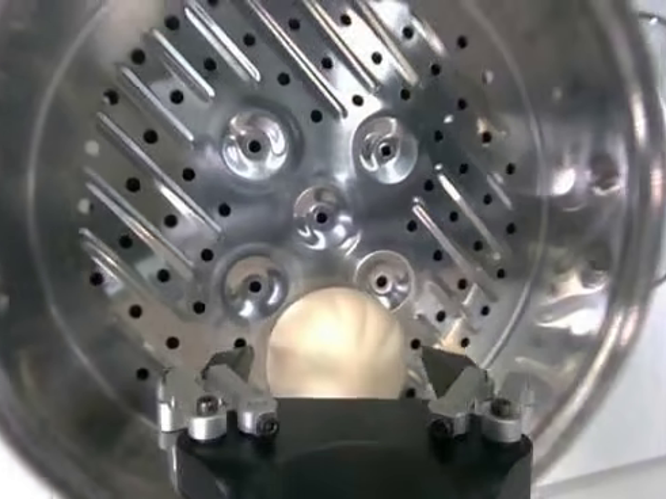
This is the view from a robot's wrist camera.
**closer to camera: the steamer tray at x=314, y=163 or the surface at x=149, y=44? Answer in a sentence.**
It's the surface at x=149, y=44.

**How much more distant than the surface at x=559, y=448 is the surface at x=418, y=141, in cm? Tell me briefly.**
About 4.6 cm further away.

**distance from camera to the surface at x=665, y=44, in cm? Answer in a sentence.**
It's roughly 47.4 cm from the lens.

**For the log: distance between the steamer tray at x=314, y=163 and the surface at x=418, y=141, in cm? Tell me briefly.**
About 6.3 cm, straight-line.

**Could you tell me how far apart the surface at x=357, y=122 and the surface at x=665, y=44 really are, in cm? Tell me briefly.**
Approximately 42.4 cm.

